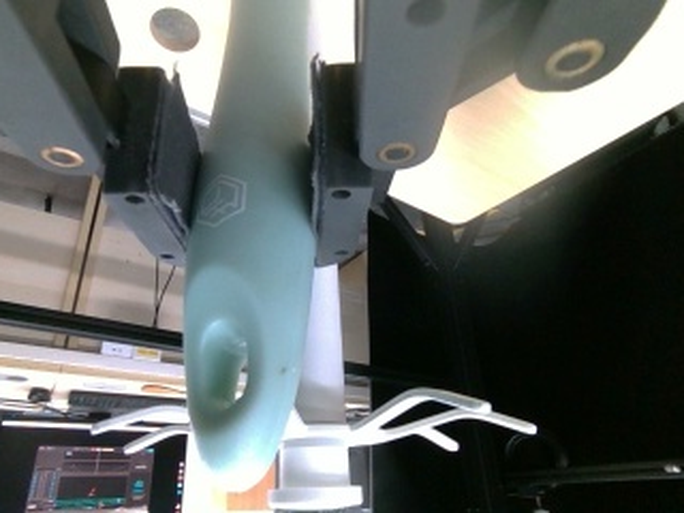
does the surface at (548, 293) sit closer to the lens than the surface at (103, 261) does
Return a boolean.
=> False
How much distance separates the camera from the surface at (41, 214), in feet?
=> 4.3 ft or so.
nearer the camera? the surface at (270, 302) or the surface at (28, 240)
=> The surface at (270, 302).
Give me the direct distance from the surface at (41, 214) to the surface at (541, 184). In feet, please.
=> Just about 5.6 ft.
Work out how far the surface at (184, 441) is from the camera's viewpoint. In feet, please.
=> Approximately 5.4 ft.
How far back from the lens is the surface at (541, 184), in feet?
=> That's 5.8 ft.
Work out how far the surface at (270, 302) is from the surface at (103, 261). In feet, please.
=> Just about 4.8 ft.
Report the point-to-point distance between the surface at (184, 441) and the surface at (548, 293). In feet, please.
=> I get 4.5 ft.
